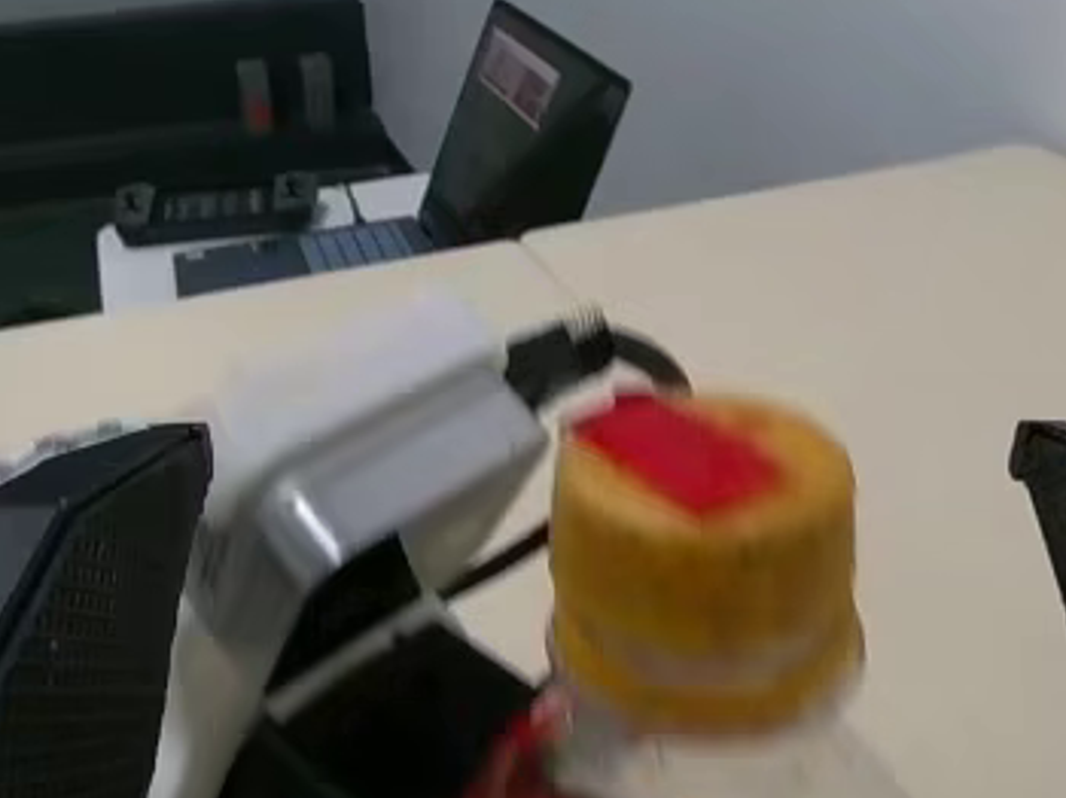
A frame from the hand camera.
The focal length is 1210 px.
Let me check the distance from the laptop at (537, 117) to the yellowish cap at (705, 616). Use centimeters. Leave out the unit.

84.6

